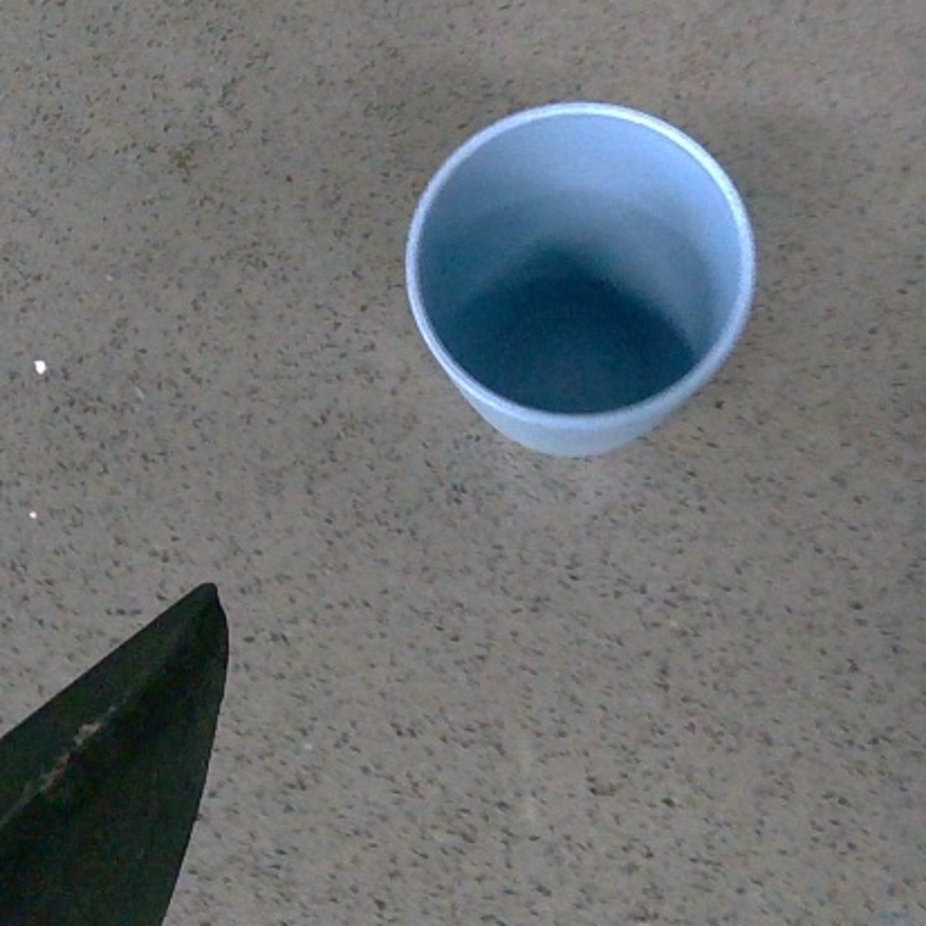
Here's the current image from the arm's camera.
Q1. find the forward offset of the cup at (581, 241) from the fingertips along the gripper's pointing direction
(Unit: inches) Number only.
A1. 6.9

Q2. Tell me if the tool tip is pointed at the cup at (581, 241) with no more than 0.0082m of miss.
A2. No.

